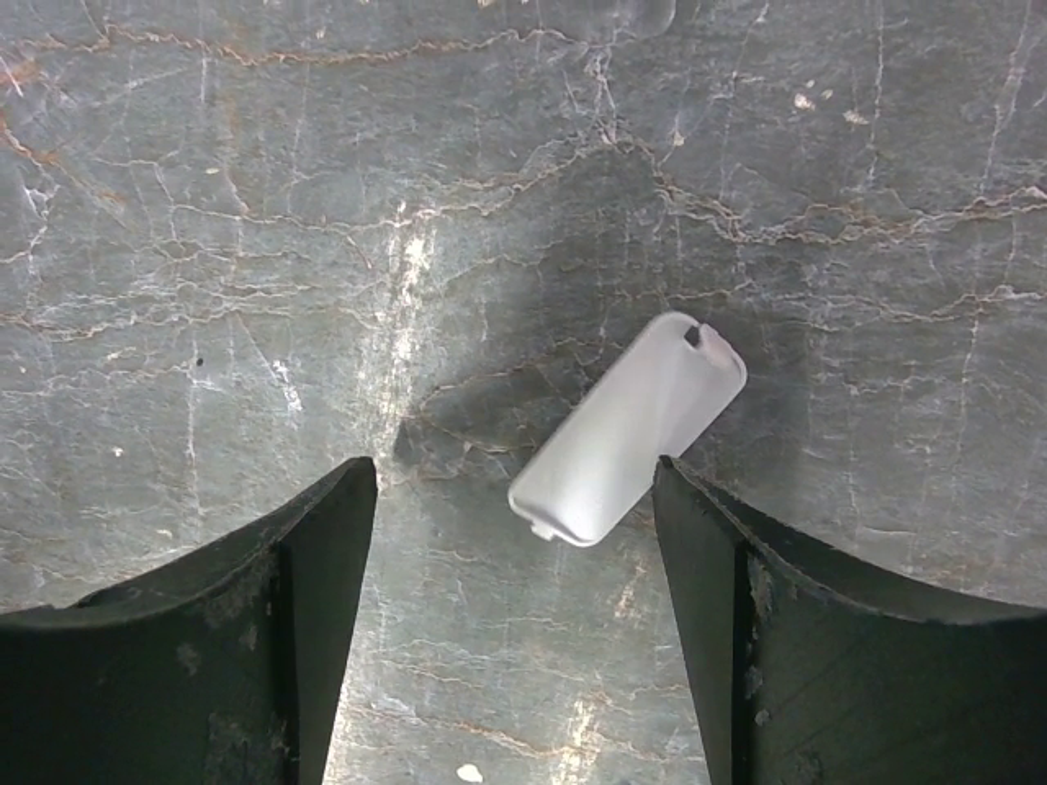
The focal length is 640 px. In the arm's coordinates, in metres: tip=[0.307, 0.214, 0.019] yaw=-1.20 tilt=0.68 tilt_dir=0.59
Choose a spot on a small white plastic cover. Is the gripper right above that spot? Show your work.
Small white plastic cover: pixel (678, 376)
Going straight down, the gripper lands at: (517, 459)
Gap right in the image: about 0.037 m
Gap up in the image: about 0.022 m
Image right, in the arm's axes = (cos(yaw), sin(yaw)) = (cos(-1.20), sin(-1.20)) = (0.362, -0.932)
Image up, in the arm's axes = (-sin(yaw), cos(yaw)) = (0.932, 0.362)
Move = gap right * image right + gap up * image up = 0.037 * (0.362, -0.932) + 0.022 * (0.932, 0.362) = (0.034, -0.027) m
Target = tip + move = (0.307, 0.214) + (0.034, -0.027) = (0.341, 0.187) m
Length of the move = sqrt(0.034^2 + (-0.027)^2) = 0.043 m
Lined up (within 0.02 m)? 0.043 >= 0.02, so no
